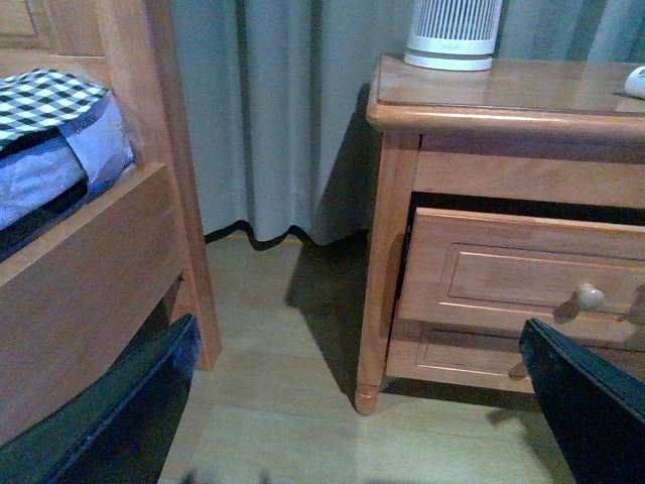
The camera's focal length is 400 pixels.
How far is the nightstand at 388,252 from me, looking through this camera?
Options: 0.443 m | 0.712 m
0.443 m
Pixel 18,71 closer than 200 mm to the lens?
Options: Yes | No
No
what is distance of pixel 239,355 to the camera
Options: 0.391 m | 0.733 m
0.733 m
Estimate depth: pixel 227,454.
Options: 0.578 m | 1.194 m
0.578 m
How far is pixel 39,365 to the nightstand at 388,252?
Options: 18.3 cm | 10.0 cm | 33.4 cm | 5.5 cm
33.4 cm
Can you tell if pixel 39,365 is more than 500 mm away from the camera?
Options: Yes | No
No
